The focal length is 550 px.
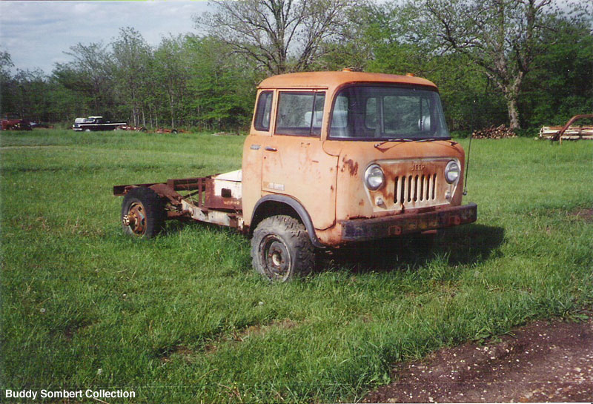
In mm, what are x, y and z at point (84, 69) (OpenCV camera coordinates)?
(-15299, -9592, 39969)

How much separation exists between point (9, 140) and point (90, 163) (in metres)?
14.1

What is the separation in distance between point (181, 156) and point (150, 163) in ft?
14.5

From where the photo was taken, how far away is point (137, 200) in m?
7.78

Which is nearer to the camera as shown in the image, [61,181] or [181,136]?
[61,181]

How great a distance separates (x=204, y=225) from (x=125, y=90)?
126ft

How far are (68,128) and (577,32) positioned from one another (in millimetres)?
37097

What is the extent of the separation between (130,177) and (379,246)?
9724mm

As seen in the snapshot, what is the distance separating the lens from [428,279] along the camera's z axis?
5941mm

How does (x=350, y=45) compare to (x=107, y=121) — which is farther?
(x=107, y=121)

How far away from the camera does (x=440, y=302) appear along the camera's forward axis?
5.15 meters

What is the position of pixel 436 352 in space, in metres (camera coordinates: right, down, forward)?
(1.08, 1.15, 4.24)

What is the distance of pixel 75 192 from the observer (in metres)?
11.7

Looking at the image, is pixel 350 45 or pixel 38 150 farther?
pixel 350 45

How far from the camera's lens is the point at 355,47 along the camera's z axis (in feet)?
102

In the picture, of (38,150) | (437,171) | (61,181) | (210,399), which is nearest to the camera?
(210,399)

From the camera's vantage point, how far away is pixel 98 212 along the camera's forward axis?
950 centimetres

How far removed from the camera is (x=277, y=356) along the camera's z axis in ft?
13.5

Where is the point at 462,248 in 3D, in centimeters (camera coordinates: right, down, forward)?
(213, 60, 712)

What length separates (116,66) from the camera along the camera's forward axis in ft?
135

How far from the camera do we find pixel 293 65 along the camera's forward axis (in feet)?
105

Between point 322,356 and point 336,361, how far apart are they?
0.55 ft

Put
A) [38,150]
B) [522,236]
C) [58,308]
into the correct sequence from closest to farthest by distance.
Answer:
1. [58,308]
2. [522,236]
3. [38,150]
